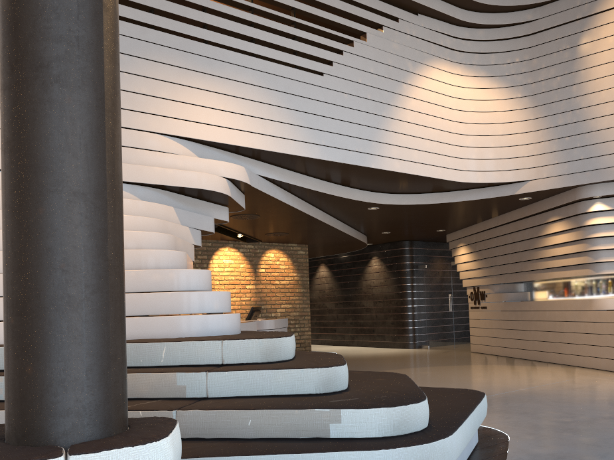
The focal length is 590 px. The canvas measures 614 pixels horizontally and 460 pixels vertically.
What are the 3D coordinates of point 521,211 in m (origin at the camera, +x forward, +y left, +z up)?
(10.19, -3.71, 0.32)

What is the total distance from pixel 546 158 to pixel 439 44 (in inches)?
89.7

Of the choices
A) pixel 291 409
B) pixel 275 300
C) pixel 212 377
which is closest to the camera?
pixel 291 409

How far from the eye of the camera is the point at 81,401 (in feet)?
5.76

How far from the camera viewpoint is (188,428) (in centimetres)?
320

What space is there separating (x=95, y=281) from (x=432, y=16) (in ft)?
26.3

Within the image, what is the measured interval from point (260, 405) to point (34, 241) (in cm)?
183

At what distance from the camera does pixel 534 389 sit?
6.98m

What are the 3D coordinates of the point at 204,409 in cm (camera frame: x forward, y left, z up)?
(321, 58, -101)

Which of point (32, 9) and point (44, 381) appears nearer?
point (44, 381)

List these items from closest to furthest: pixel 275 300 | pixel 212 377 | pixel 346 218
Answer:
pixel 212 377 < pixel 346 218 < pixel 275 300

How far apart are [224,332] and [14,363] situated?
105 inches

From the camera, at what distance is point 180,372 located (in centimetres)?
359

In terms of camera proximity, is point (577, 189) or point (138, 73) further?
point (577, 189)

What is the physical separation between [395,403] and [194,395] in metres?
1.25

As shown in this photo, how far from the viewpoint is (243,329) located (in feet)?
28.3

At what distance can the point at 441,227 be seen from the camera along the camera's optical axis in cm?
1242

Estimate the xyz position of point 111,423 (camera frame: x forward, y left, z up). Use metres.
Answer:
(1.82, 0.62, -0.62)

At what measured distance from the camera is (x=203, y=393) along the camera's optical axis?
3.54m

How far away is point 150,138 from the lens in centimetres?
587

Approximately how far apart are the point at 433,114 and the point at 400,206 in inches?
67.3

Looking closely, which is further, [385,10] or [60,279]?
[385,10]

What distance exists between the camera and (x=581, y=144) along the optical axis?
27.5ft
